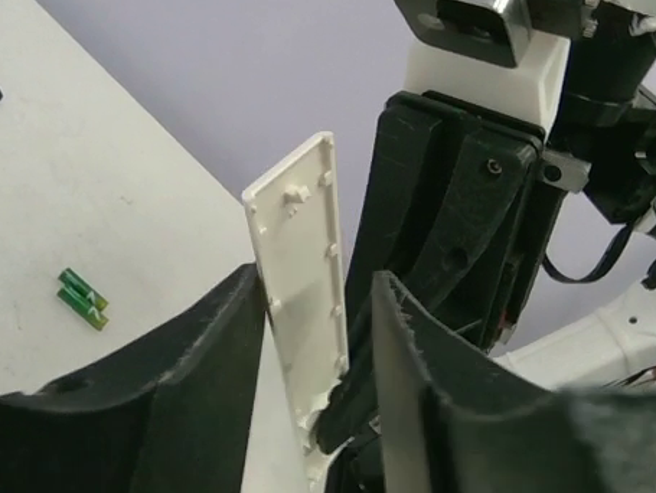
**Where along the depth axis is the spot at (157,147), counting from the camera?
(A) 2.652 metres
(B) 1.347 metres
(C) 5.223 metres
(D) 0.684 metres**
(D) 0.684 metres

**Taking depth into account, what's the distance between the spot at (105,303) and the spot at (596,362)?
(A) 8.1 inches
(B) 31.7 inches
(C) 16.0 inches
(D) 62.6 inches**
(C) 16.0 inches

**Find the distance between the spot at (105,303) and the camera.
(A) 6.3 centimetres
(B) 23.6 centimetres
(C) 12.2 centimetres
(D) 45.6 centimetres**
(D) 45.6 centimetres

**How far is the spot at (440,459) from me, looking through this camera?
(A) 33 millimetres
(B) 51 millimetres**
(B) 51 millimetres

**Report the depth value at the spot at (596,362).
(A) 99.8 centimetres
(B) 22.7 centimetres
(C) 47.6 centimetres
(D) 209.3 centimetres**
(C) 47.6 centimetres

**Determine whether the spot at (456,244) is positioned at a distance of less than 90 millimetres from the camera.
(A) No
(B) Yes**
(A) No

